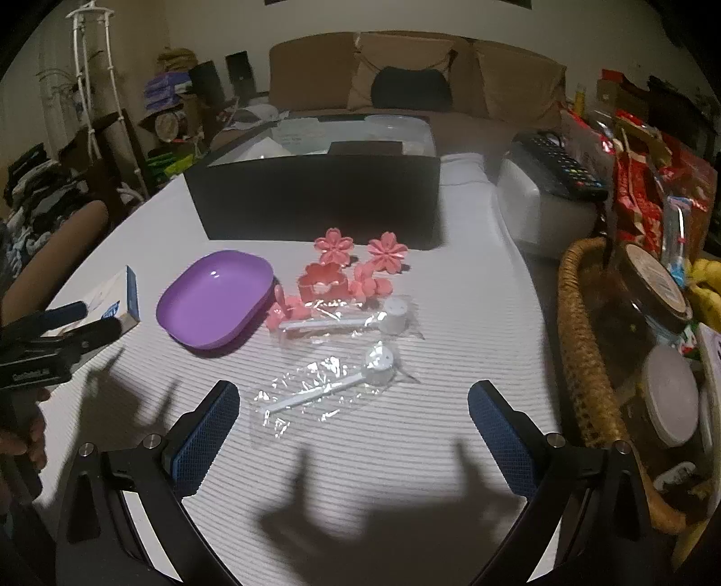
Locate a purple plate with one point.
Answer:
[216,299]

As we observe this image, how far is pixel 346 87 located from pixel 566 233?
140.1cm

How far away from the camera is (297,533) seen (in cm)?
13.0

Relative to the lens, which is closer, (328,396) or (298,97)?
(328,396)

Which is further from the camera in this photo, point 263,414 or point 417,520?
point 263,414

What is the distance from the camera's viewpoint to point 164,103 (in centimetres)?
117.6

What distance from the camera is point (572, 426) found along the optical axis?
0.155 meters

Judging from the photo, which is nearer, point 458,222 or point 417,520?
point 417,520

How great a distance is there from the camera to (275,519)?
5.41 inches

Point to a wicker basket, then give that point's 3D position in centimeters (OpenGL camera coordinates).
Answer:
[581,342], at (15.0, -2.8, -13.7)

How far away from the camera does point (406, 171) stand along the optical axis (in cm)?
25.8

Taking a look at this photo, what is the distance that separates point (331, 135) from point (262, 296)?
0.396 meters

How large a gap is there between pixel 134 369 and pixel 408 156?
0.362 meters

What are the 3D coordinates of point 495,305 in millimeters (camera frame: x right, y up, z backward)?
(142, -6, -255)

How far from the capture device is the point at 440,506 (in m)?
0.138

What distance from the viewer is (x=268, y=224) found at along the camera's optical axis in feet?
1.122

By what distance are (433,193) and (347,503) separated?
0.946ft

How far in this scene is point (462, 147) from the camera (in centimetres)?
84.4

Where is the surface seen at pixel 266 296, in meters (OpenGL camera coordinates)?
(-0.086, 0.003, -0.263)
